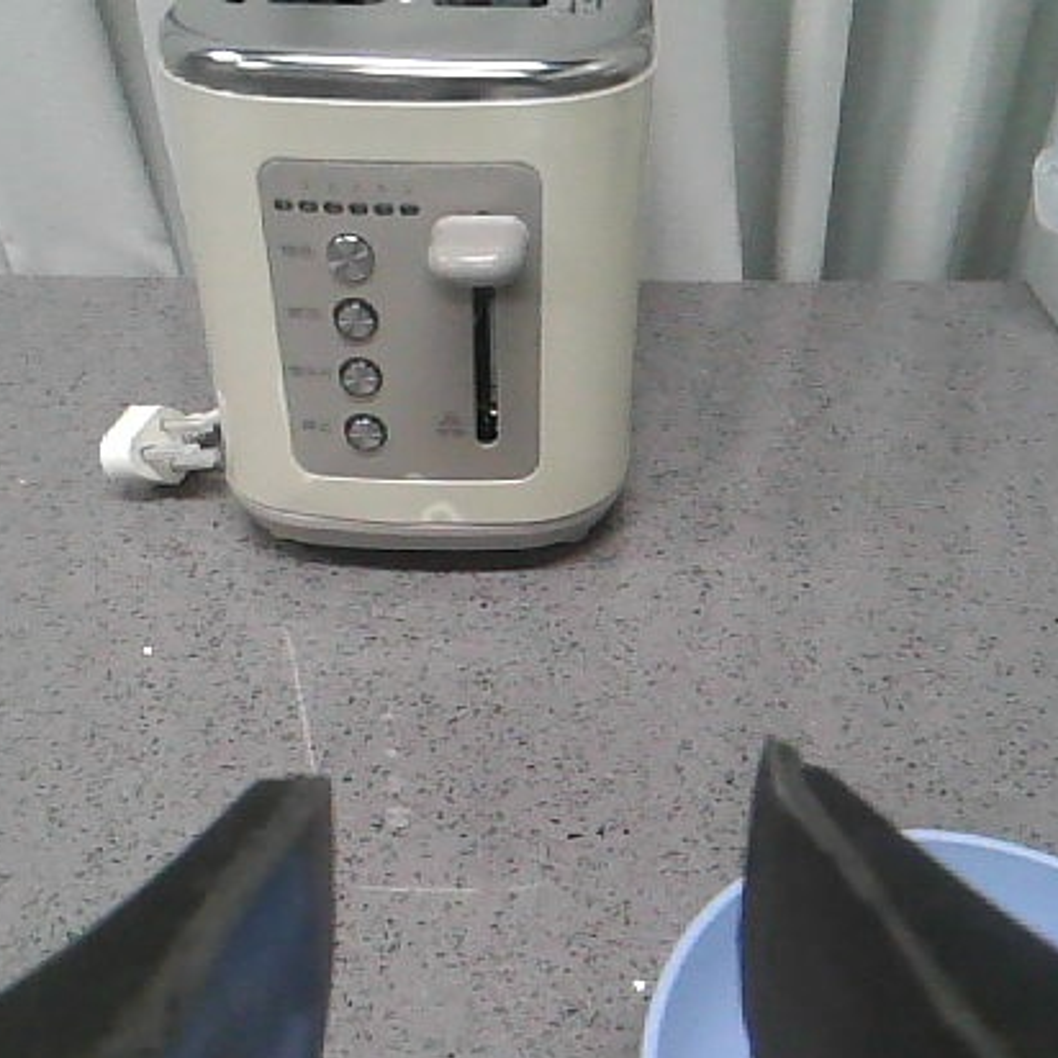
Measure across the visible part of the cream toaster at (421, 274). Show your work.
Physical span ≈ 14.0 cm
Edges: (196, 274), (635, 274)
Apparent span = 635 - 196 = 439 px
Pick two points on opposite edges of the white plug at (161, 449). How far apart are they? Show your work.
Physical span ≈ 3.1 cm
Edges: (158, 484), (166, 407)
Apparent span = √((166 - 158)² + (484 - 407)²) = 77 px
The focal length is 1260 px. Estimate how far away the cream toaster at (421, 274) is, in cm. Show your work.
Distance = focal length · physical span / apparent span = 1260 · 14.0 / 439 = 40.2 cm
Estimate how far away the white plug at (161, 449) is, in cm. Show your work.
Distance = focal length · physical span / apparent span = 1260 · 3.1 / 77 = 50.7 cm
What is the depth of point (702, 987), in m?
0.276
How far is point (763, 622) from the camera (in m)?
0.445
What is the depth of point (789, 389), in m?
0.578
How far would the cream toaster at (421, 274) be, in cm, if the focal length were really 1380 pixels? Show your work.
Distance = focal length · physical span / apparent span = 1380 · 14.0 / 439 = 44.0 cm
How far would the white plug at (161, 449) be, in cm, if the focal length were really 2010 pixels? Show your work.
Distance = focal length · physical span / apparent span = 2010 · 3.1 / 77 = 80.9 cm
